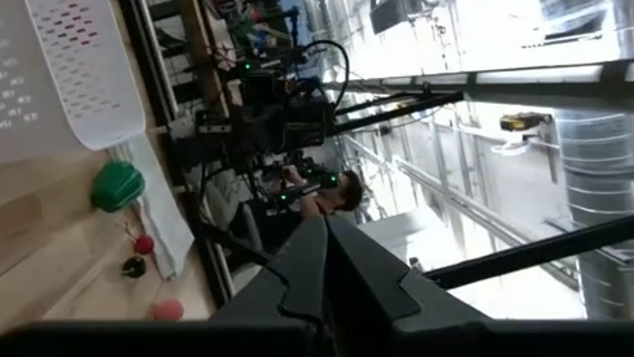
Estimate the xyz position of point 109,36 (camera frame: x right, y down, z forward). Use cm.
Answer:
(-18.4, -12.5, 35.7)

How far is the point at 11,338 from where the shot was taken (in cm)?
3.3

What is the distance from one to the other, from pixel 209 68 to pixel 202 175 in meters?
1.100

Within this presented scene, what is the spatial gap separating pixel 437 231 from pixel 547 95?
2.740 metres

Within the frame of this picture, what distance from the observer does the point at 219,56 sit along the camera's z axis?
1.771 metres

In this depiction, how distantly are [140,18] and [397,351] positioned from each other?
0.777 m

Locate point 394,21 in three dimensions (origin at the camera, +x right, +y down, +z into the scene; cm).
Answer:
(82.5, -167.8, 448.0)

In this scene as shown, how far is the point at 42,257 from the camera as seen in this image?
0.312m

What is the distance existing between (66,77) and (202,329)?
39.9 cm

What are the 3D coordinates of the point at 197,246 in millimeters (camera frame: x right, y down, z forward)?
(-216, 121, 752)

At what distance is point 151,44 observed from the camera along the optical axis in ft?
2.361

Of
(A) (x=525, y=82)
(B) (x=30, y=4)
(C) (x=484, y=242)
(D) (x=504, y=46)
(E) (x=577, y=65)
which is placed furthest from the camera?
(C) (x=484, y=242)

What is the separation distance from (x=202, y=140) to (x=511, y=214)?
12.525 feet

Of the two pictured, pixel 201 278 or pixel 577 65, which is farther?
pixel 577 65

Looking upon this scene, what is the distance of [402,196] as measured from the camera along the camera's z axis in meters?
5.133

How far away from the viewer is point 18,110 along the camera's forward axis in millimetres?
232

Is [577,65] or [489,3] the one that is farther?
[489,3]

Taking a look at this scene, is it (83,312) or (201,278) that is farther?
(201,278)

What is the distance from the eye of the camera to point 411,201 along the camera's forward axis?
5.134m

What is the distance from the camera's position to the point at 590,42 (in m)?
2.338

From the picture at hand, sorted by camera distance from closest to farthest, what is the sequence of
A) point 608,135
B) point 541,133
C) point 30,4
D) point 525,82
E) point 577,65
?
1. point 30,4
2. point 577,65
3. point 608,135
4. point 525,82
5. point 541,133

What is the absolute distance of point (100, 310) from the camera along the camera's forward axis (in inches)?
14.85

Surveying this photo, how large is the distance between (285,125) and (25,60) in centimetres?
52.0
